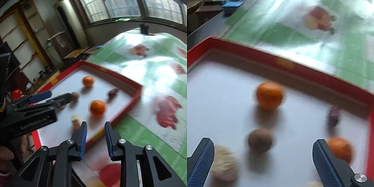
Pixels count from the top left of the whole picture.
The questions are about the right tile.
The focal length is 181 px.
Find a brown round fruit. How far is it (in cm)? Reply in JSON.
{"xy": [261, 139], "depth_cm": 15.9}
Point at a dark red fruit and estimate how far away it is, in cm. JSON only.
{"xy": [334, 114], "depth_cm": 19.5}
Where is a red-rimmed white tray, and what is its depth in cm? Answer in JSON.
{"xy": [372, 130], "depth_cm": 18.4}
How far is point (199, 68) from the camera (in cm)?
25.0
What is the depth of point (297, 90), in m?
0.236
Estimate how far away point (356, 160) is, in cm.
17.3
